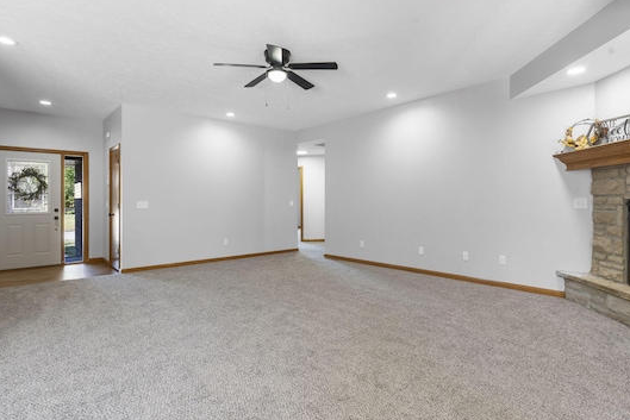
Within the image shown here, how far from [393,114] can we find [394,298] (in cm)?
306

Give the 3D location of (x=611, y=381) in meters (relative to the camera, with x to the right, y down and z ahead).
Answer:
(1.90, 1.09, 2.14)

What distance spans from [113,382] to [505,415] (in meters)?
2.34

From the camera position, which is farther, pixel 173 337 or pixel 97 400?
pixel 173 337

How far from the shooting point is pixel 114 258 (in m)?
5.79

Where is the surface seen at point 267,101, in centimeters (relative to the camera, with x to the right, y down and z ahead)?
(-73, -168, 515)

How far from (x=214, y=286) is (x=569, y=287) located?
169 inches

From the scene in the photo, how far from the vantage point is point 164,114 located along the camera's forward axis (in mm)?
5676

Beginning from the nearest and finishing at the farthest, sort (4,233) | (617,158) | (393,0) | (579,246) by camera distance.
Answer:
(393,0), (617,158), (579,246), (4,233)

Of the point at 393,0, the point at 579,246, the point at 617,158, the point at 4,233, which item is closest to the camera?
the point at 393,0

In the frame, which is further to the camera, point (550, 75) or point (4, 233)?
point (4, 233)

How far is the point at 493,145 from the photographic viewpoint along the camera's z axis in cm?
438

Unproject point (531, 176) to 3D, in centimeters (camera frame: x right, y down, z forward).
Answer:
(267, -41, 407)

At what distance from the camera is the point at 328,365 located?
2367 mm

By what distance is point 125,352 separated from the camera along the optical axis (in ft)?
8.57

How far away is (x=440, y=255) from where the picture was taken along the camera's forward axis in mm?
4973

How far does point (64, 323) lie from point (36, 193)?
402 cm

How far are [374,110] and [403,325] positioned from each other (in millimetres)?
3818

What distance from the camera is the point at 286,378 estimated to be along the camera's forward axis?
2.21 meters

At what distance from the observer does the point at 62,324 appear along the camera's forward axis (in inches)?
126

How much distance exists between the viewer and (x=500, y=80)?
4244 millimetres

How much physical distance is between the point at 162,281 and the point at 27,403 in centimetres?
290
